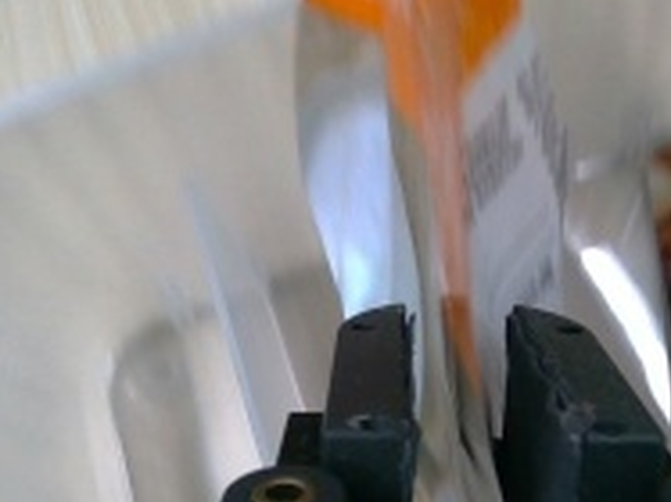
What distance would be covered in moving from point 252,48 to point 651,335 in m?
0.133

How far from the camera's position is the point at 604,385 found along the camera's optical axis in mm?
80

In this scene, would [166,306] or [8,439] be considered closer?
[8,439]

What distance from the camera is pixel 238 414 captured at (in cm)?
22.8

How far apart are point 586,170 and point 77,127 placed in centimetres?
15.0

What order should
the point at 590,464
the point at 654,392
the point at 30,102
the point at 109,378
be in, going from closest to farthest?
the point at 590,464 < the point at 30,102 < the point at 654,392 < the point at 109,378

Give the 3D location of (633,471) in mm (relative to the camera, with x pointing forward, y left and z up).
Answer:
(70, -28, -21)

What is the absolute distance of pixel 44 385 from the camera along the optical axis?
8.26 inches

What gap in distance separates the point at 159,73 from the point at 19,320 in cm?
7.5

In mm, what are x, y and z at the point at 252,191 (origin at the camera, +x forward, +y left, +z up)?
(215, 22, 16)

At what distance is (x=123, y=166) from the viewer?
0.195 metres

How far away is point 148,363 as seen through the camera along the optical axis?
0.786 ft

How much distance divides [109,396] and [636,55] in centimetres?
18.2

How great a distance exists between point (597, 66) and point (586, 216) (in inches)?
1.80

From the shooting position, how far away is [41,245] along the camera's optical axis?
7.93 inches

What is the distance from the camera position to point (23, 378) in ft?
0.653

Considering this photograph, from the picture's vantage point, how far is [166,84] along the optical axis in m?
0.180

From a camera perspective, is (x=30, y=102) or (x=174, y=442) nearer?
(x=30, y=102)

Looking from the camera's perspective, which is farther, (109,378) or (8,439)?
(109,378)

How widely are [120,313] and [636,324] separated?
0.152 meters

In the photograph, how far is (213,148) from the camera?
0.199m

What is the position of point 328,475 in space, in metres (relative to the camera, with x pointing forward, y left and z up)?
(0.071, 0.001, -0.021)

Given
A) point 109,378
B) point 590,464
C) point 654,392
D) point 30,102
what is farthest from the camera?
point 109,378
